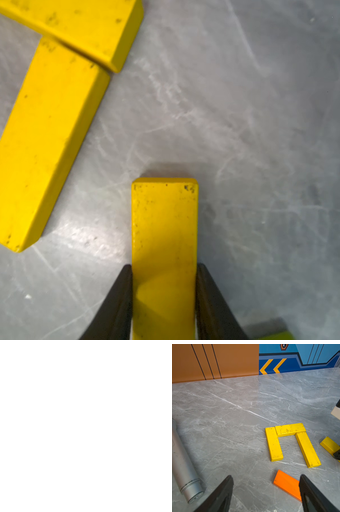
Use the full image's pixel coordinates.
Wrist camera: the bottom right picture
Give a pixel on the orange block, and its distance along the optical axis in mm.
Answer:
(287, 484), 192 mm

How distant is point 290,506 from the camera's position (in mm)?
182

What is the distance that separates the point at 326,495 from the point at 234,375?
0.580m

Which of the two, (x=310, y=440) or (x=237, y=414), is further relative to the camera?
(x=237, y=414)

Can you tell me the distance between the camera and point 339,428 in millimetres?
287

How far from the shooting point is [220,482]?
214mm

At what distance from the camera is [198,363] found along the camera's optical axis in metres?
0.447

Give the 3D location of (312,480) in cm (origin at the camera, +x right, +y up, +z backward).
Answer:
(13.1, -11.4, -20.4)

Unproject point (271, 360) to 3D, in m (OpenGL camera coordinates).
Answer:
(0.084, 0.346, -0.502)

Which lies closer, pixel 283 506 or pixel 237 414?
pixel 283 506

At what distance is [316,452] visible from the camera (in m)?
0.242

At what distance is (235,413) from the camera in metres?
0.334

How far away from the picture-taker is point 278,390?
0.417 m

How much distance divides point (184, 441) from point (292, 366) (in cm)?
63.4

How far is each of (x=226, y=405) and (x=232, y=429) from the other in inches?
4.24

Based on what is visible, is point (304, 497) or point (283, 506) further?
point (283, 506)

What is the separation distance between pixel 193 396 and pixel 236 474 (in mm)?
331

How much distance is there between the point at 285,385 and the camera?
44.1 cm
